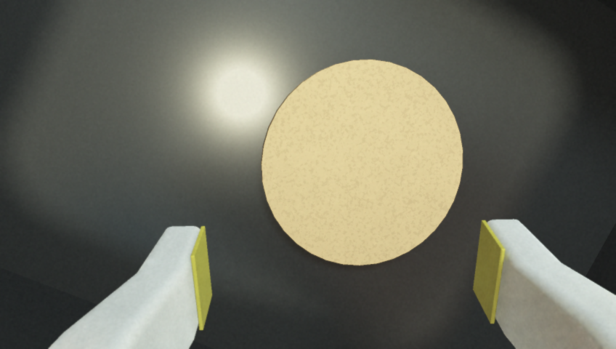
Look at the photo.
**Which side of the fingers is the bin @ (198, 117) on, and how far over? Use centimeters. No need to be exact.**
5 to the left

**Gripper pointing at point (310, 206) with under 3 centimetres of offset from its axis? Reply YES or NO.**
YES

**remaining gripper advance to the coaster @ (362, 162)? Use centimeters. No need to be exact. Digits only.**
8

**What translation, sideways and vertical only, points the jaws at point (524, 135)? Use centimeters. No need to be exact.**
9 to the right, then 0 up

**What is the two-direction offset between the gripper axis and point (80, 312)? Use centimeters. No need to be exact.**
10 to the left, then 5 down

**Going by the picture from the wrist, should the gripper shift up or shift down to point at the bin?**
up

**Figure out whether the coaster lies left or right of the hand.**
right

